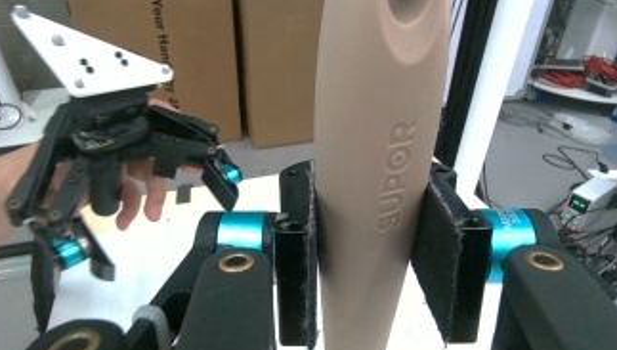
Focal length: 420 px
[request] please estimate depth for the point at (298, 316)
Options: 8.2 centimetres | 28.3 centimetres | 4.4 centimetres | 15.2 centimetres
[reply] 8.2 centimetres
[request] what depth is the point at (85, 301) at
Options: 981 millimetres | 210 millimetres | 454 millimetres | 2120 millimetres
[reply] 454 millimetres
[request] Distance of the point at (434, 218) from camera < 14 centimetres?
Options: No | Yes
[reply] Yes
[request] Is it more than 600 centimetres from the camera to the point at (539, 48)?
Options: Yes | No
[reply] No
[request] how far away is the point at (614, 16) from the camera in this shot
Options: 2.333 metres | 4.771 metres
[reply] 2.333 metres
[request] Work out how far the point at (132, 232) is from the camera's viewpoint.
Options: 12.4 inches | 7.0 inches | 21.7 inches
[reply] 21.7 inches
